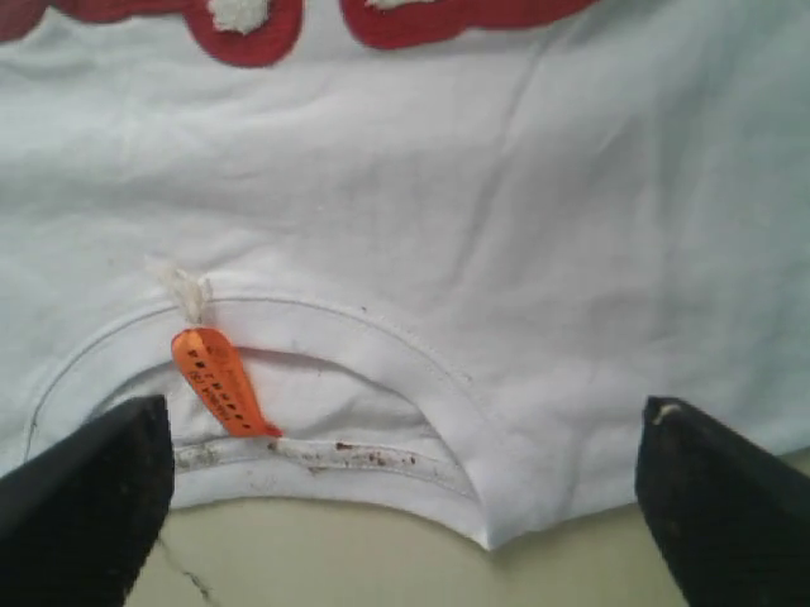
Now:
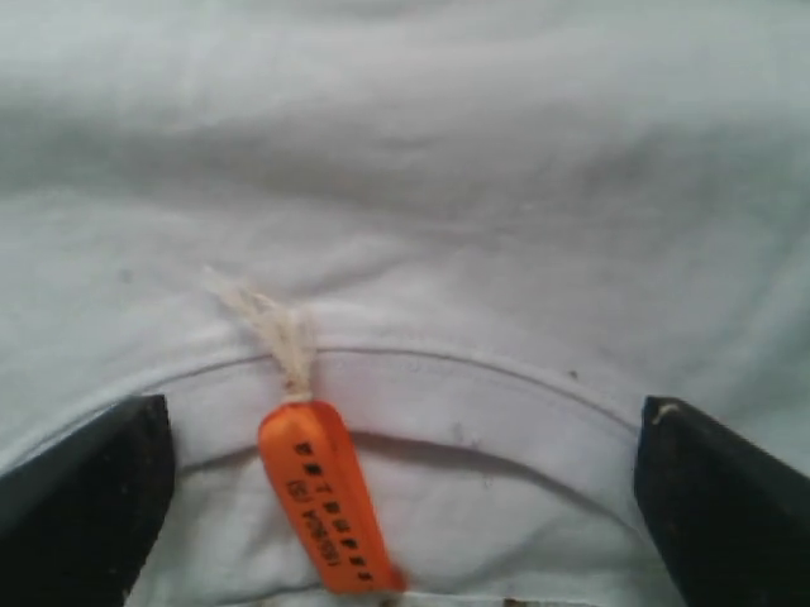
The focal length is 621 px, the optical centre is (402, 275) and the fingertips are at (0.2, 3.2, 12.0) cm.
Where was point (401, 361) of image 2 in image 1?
[260, 304]
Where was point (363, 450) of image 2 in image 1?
[246, 358]
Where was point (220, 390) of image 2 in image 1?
[167, 324]
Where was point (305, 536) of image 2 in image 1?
[208, 403]
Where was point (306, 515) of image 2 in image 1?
[204, 390]
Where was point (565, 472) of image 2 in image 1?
[360, 366]
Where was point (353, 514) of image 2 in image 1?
[230, 389]
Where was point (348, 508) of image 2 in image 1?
[227, 387]
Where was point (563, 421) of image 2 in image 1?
[358, 337]
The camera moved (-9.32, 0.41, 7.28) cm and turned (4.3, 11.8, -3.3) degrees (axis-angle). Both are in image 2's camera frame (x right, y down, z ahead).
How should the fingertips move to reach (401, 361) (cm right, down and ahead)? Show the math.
Same point in image 1: (260, 304)
Lens distortion: small
Corrected for the turn = (260, 304) rotated by (-4.3, -11.8, 3.3) degrees = (112, 342)
Parallax in x = 112 - 401 = -289 px
Pixels from centre = 112 - 402 = -290 px
Depth = (focal length × move right - pixels from centre × move ahead) / parallax = (621 × (-9.32) - (-290) × 7.28) / (-289) = (-5787.72 - (-2111.2)) / (-289) = -3676.52 / (-289) = 12.7 cm
Right of the camera = (x - centre x) × depth / focal length = (401 - 402) × 12.7 / 621 = 0.0 cm
Down from the camera = (y - centre y) × depth / focal length = (361 - 275) × 12.7 / 621 = 1.8 cm
Offset = (right, down, depth) - fingertips = (0.0, 1.8, 12.7) - (0.2, 3.2, 12.0) = (-0.2, -1.4, 0.7) cm
Between the fingers? maybe
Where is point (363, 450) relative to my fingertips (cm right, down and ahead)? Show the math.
Same point in image 1: (246, 358)
Lens distortion: small
Corrected for the turn = (246, 358) rotated by (-4.3, -11.8, 3.3) degrees = (91, 401)
Parallax in x = 91 - 363 = -272 px
Pixels from centre = 91 - 402 = -311 px
Depth = (focal length × move right - pixels from centre × move ahead) / parallax = (621 × (-9.32) - (-311) × 7.28) / (-272) = (-5787.72 - (-2264.08)) / (-272) = -3523.64 / (-272) = 13.0 cm
Right of the camera = (x - centre x) × depth / focal length = (363 - 402) × 13.0 / 621 = -0.8 cm
Down from the camera = (y - centre y) × depth / focal length = (450 - 275) × 13.0 / 621 = 3.7 cm
Offset = (right, down, depth) - fingertips = (-0.8, 3.7, 13.0) - (0.2, 3.2, 12.0) = (-1.0, 0.5, 1.0) cm
Between the fingers? maybe
